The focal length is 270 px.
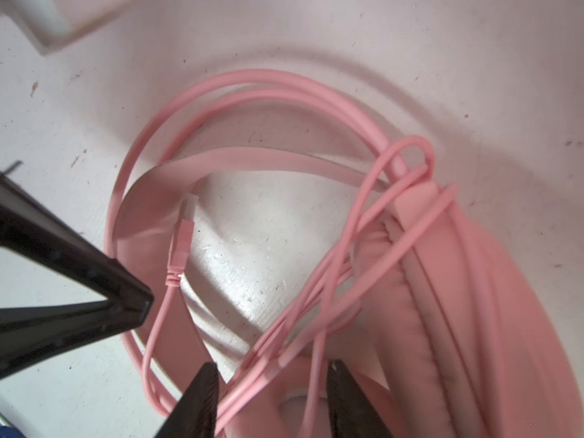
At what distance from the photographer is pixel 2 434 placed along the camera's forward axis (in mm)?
208

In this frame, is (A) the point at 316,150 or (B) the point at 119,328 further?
(A) the point at 316,150

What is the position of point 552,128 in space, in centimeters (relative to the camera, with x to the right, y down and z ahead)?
(14.0, -4.6, 15.8)

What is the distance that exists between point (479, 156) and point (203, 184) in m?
0.17

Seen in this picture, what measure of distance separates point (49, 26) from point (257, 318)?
0.17 m

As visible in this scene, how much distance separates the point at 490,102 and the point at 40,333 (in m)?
0.23

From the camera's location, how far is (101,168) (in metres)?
0.18

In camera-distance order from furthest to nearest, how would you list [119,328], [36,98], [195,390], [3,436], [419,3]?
[3,436]
[36,98]
[419,3]
[119,328]
[195,390]

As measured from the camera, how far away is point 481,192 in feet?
0.54

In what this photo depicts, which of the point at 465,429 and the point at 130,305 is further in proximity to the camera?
the point at 130,305

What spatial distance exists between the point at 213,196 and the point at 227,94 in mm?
61

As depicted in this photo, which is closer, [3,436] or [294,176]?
[294,176]

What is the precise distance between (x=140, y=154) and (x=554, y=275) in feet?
0.86

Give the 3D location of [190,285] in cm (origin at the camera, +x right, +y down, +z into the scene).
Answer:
(-7.2, 4.4, 18.6)

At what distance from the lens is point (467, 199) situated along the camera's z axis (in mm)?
165

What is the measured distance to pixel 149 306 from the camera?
118 millimetres

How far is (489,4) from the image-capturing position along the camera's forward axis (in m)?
0.15

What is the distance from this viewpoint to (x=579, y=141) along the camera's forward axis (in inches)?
6.21

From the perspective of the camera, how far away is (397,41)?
16.0 cm

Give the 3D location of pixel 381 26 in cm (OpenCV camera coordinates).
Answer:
(5.0, -10.2, 15.9)

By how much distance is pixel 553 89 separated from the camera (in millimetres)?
156

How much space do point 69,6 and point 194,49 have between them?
114mm

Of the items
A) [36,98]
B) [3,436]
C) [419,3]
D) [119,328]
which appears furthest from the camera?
[3,436]
